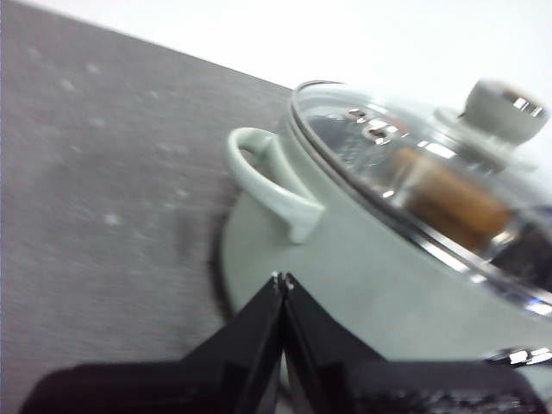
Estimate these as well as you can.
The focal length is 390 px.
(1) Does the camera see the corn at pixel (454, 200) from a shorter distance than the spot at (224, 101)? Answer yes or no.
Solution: yes
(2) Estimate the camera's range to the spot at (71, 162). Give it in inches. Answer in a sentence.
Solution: The spot at (71, 162) lies at roughly 13.3 in from the camera.
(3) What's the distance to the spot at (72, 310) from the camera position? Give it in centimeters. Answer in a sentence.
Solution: The distance from the camera to the spot at (72, 310) is 23.2 cm.
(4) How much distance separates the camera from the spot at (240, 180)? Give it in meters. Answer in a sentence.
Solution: The depth of the spot at (240, 180) is 0.191 m.
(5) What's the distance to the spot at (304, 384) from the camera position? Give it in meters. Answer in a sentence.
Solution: The distance between the lens and the spot at (304, 384) is 0.086 m.
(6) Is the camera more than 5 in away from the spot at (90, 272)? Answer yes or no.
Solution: yes
